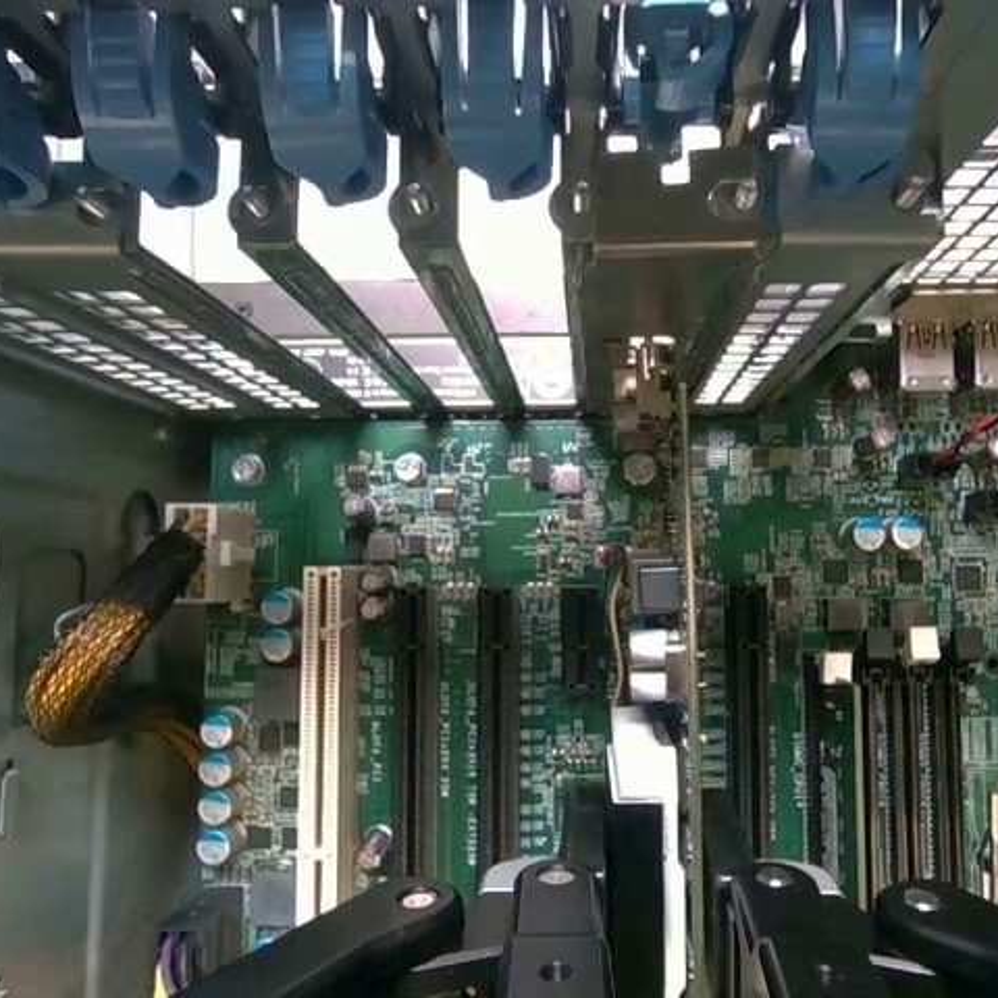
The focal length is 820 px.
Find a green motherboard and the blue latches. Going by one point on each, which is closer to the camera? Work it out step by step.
Green motherboard: pixel (961, 560), depth: about 20.7 cm
Blue latches: pixel (317, 104), depth: about 8.8 cm
Comparison: 8.8 < 20.7
Closer: blue latches
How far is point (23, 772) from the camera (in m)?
0.15
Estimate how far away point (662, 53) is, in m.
0.09
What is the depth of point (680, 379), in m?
0.16
